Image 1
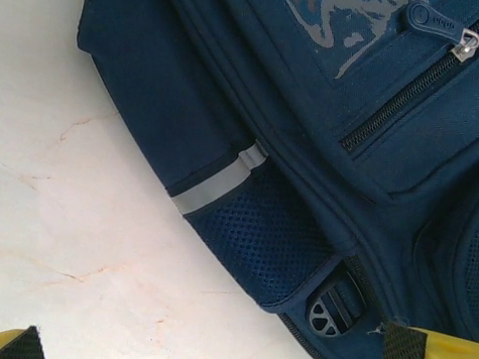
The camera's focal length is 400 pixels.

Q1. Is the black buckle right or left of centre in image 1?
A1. right

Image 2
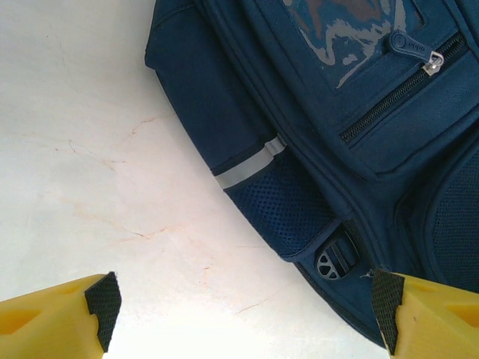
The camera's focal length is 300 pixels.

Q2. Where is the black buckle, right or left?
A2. right

